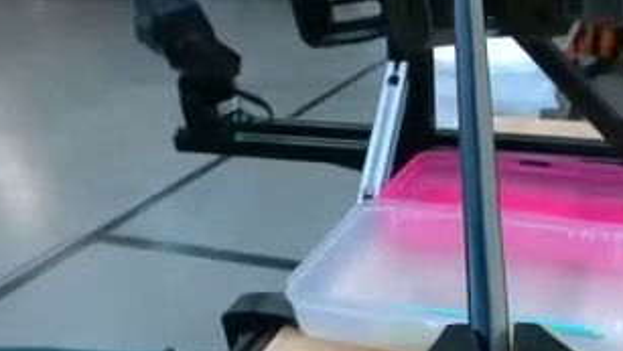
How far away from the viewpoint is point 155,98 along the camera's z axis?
421.2 cm

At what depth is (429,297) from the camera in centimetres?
42.5

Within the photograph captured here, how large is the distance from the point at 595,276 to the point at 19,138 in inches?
143.66

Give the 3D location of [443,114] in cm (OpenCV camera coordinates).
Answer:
(14.6, -6.7, 72.0)

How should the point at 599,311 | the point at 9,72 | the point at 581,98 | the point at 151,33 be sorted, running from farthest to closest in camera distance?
1. the point at 9,72
2. the point at 151,33
3. the point at 581,98
4. the point at 599,311

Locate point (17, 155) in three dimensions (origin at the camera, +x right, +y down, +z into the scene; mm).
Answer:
(-1376, -83, 3426)

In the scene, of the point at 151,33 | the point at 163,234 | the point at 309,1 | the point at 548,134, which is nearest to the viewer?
the point at 309,1

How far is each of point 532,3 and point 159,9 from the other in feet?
1.769

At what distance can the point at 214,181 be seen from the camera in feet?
9.541

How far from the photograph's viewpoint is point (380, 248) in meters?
0.487

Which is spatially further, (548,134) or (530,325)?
(548,134)

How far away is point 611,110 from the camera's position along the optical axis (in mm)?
551

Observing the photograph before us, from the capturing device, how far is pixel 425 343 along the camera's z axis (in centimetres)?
37.0

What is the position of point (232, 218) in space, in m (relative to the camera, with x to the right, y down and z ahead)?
(-0.282, 0.163, 2.521)

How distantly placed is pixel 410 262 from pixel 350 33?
24.4 centimetres

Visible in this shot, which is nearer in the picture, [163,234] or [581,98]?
[581,98]

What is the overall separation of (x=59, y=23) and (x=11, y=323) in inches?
178.20

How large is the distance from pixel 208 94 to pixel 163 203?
205.2 cm

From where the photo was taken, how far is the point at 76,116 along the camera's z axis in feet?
13.071

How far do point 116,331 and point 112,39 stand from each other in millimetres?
4387

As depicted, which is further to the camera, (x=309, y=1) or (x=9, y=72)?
(x=9, y=72)

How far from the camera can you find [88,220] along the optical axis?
8.619ft

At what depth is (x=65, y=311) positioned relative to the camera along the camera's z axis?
2038 mm
